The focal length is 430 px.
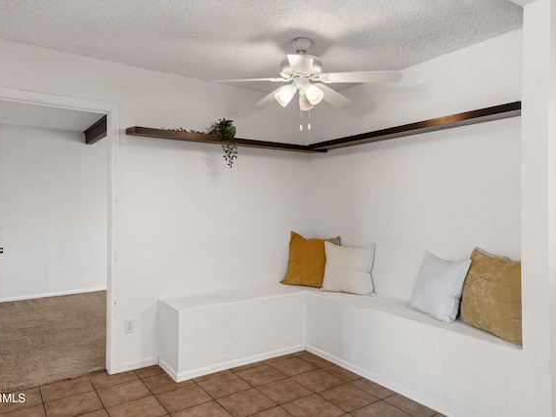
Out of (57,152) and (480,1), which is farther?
(57,152)

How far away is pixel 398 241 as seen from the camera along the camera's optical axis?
11.8 ft

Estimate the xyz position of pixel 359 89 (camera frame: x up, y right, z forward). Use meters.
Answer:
(1.12, 0.76, 4.00)

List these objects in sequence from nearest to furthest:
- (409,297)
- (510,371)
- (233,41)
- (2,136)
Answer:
(510,371), (233,41), (409,297), (2,136)

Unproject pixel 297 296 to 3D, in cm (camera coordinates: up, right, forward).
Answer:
(-79, 17, 383)

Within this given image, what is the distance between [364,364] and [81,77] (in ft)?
10.2

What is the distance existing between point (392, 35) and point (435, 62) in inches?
25.5

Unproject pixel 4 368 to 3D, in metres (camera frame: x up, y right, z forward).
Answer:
(-1.29, -2.20, 3.37)

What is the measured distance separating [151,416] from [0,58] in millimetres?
2625

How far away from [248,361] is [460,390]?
1.65 metres

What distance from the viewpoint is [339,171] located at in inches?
165

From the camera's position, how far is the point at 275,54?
3178mm

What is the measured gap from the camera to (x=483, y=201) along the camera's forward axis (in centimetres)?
300

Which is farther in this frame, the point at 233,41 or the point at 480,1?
the point at 233,41

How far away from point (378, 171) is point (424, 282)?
3.61 ft

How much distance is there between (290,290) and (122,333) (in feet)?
4.88

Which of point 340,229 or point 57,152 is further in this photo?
point 57,152

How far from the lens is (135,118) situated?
3.47 m

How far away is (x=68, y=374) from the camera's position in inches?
129

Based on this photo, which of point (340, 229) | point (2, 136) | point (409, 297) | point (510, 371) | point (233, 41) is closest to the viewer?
point (510, 371)

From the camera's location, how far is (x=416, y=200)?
11.3 ft

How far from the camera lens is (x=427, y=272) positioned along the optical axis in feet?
10.3

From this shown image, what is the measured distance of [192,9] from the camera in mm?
2455
